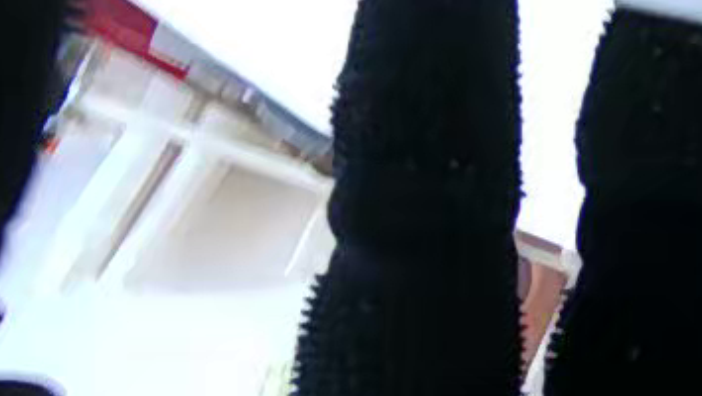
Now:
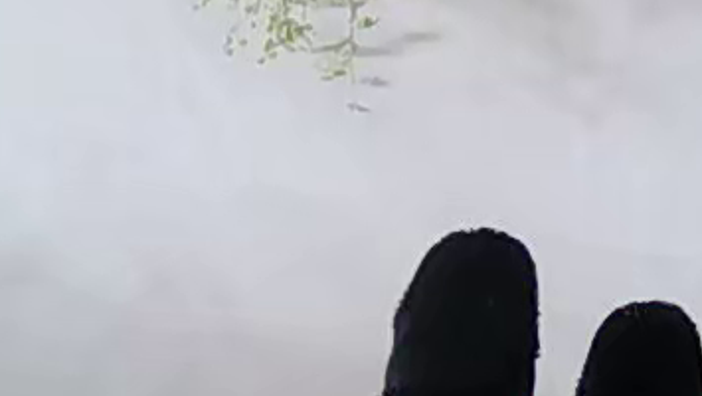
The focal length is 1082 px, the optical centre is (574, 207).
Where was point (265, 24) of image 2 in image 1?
out of view
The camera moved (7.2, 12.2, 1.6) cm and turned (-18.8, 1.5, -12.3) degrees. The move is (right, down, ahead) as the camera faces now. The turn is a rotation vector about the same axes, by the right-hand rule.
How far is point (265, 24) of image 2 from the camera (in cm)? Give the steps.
Match in image 1: out of view, so can't triangulate
Depth ≈ 76.2 cm
